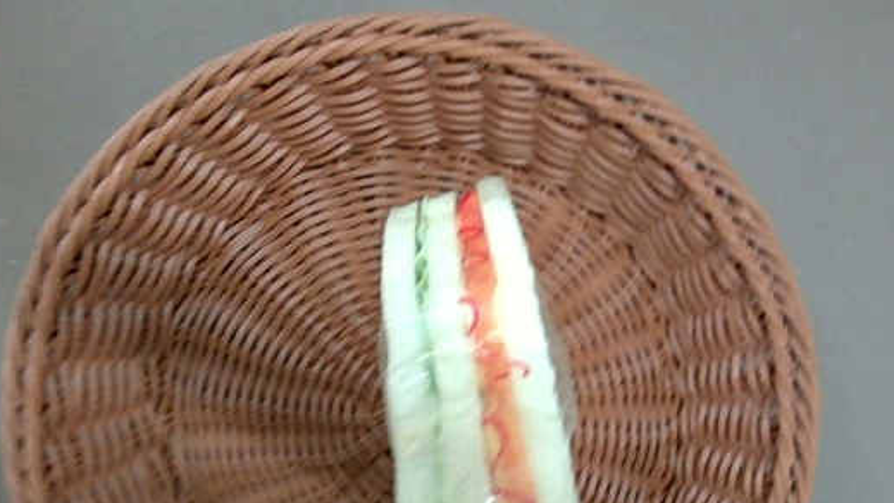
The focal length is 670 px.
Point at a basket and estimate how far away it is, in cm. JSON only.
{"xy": [195, 410], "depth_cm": 28.0}
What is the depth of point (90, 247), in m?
0.24
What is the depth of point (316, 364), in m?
0.28
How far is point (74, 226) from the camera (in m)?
0.23
